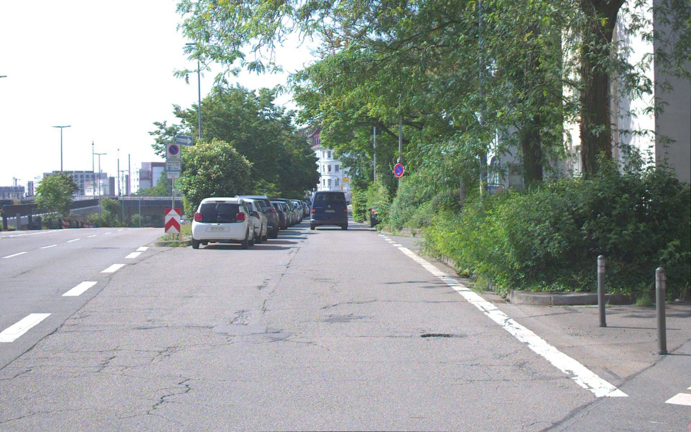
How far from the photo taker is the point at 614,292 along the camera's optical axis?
17.0 metres

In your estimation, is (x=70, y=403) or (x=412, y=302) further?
(x=412, y=302)

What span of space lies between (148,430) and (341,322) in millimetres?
6802

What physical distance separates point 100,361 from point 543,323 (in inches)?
223

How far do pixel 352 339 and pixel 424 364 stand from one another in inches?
80.4

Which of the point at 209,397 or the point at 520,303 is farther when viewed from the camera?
the point at 520,303

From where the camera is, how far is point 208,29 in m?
20.7

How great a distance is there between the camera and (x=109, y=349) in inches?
468

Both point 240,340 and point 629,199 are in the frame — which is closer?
point 240,340

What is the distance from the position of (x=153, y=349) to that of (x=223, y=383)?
2387mm

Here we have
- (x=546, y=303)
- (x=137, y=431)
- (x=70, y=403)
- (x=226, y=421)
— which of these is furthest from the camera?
(x=546, y=303)

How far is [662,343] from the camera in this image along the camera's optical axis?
1263 cm

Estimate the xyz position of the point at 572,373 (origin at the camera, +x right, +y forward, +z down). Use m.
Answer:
(1.94, 10.44, 1.36)

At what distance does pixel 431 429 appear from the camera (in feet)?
26.3

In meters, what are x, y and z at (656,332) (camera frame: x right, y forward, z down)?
(3.47, 13.62, 1.32)

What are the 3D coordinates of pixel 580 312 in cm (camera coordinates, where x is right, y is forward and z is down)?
(304, 1579, 129)

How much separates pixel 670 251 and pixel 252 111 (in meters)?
55.3

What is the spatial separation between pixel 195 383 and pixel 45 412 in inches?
60.0

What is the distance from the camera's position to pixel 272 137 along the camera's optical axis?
7150 cm

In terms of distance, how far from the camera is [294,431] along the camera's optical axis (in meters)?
7.84

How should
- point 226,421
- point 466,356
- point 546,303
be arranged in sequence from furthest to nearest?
point 546,303 → point 466,356 → point 226,421

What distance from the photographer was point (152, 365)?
427 inches

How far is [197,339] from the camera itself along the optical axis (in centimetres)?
1275
